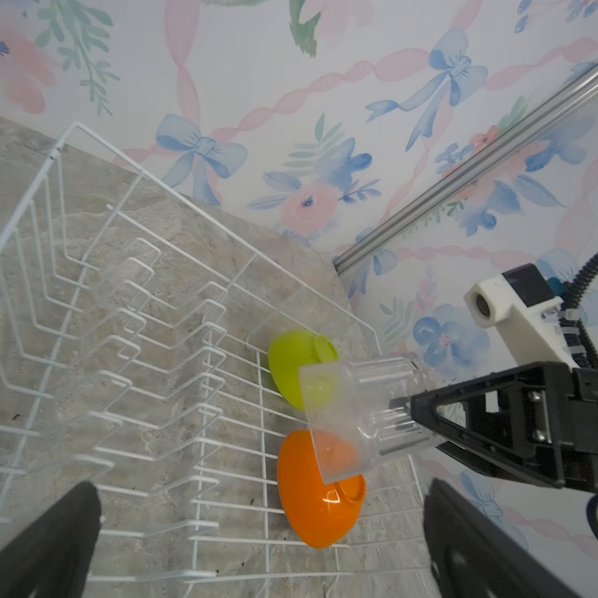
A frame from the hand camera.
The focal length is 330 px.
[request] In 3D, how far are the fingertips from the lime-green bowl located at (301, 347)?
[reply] 348 millimetres
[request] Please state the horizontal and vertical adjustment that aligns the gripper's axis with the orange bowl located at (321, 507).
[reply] right: 63 millimetres, down: 237 millimetres
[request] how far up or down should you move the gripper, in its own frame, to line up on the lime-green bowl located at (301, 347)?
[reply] down: 153 millimetres
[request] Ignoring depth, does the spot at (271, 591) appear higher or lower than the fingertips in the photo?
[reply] lower
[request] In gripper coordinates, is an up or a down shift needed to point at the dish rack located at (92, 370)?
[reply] down
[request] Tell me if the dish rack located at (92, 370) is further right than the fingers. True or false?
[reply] false
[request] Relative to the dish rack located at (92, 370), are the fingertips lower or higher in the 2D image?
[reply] lower
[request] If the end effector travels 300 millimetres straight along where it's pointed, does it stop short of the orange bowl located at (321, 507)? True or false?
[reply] false
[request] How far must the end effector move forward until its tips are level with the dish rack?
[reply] 191 millimetres
